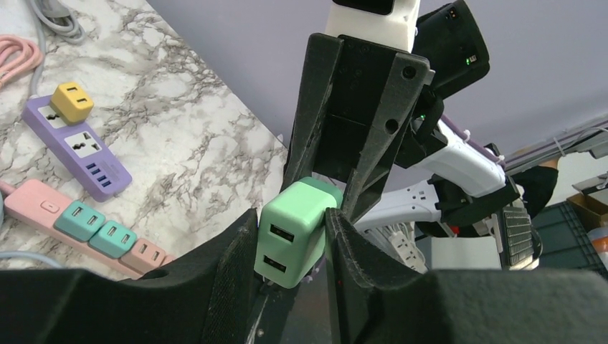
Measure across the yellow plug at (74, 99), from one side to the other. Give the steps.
Real size ≈ 4.7 cm
Edges: (59, 115), (83, 91)
Size in the image = √((83 − 59)² + (115 − 91)²) = 34 px
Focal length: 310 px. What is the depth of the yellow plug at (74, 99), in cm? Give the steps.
Distance = focal length × real size / size in the image = 310 × 4.7 / 34 = 42.9 cm
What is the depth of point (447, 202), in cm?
51.4
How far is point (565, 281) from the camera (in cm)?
3.4
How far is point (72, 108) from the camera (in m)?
0.404
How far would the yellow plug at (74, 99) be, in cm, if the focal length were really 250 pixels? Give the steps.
Distance = focal length × real size / size in the image = 250 × 4.7 / 34 = 34.6 cm
